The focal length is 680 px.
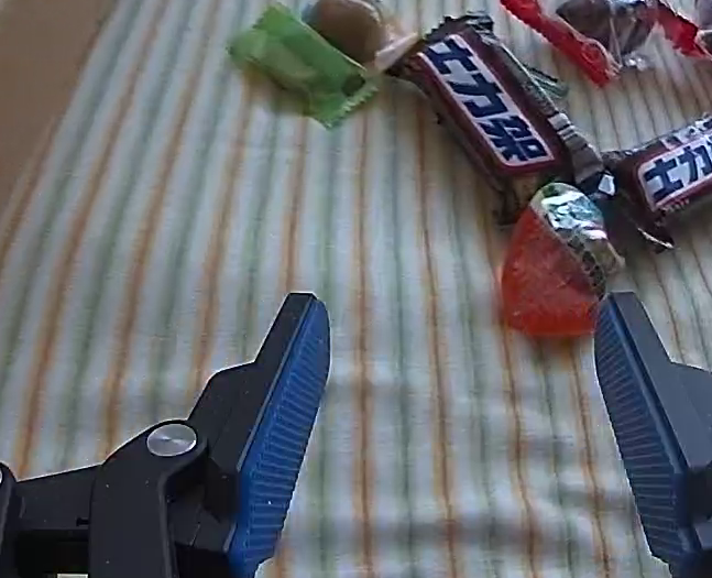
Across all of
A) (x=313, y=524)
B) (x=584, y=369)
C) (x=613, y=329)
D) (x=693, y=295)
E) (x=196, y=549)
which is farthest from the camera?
(x=693, y=295)

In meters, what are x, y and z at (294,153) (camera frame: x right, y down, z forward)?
(-0.018, -0.039, 0.193)

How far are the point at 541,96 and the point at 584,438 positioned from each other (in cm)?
10.3

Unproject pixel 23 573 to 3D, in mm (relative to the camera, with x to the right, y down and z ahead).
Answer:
(-43, 38, 74)

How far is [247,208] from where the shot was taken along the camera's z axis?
179 mm

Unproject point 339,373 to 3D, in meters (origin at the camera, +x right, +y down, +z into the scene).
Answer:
(-0.004, 0.020, 0.159)

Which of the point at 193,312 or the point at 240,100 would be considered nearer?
the point at 193,312

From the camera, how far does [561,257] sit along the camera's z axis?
171mm

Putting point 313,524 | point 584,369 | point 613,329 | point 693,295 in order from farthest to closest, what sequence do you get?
point 693,295 > point 584,369 > point 313,524 > point 613,329

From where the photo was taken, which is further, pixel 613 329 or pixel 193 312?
pixel 193 312

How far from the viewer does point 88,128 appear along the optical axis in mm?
180

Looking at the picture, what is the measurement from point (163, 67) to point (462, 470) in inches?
5.74

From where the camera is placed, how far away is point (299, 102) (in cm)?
20.4

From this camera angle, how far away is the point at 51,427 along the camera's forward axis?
0.138 metres

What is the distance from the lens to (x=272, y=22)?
20.9 cm

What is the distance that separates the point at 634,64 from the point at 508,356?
156 millimetres

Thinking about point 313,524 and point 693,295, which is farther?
point 693,295

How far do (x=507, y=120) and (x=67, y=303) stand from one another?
5.21 inches

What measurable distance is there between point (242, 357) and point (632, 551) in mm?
104

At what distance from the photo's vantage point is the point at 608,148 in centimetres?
22.3

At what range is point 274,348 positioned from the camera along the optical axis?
0.107 m

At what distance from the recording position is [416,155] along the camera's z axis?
20.2 centimetres

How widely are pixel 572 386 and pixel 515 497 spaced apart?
0.116ft
